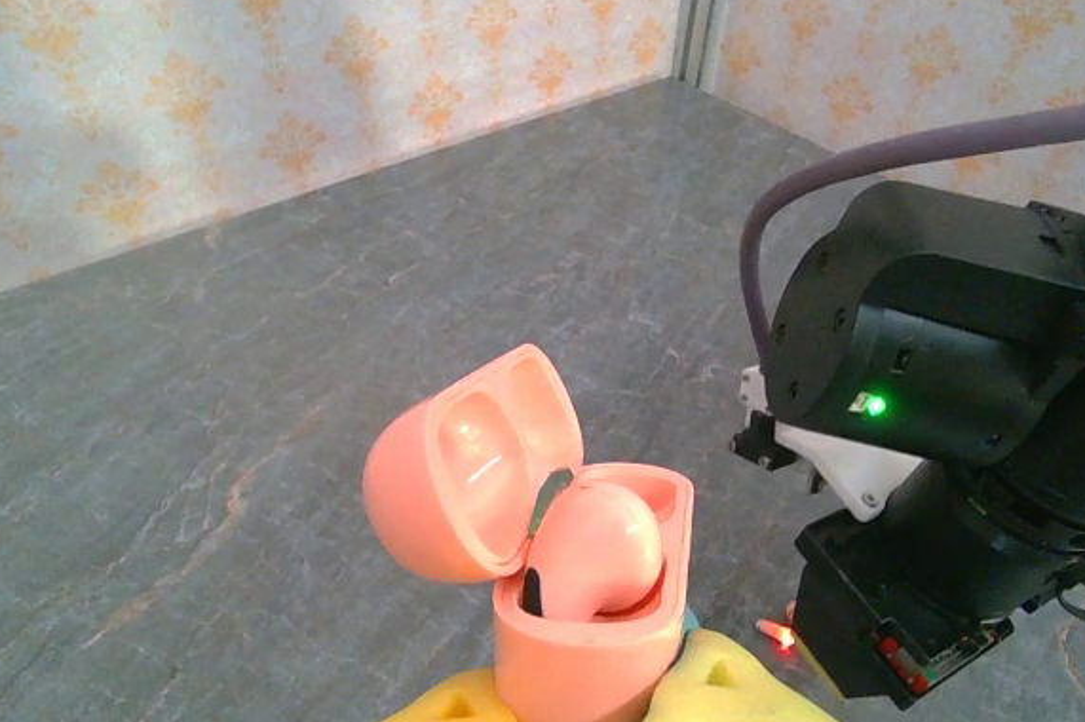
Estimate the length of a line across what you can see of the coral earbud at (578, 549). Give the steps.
Physical size ~ 1.6 cm
Edge pixels: (531, 547), (662, 555)
Size in pixels = sqrt((662 - 531)**2 + (555 - 547)**2) = 131 px
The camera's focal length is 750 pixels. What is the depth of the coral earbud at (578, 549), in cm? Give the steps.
Distance = focal length * physical size / size in pixels = 750 * 1.6 / 131 = 9.2 cm
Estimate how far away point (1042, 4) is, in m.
0.610
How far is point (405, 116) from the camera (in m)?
0.685
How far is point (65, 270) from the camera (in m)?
0.549
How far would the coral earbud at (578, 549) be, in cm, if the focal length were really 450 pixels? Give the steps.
Distance = focal length * physical size / size in pixels = 450 * 1.6 / 131 = 5.5 cm
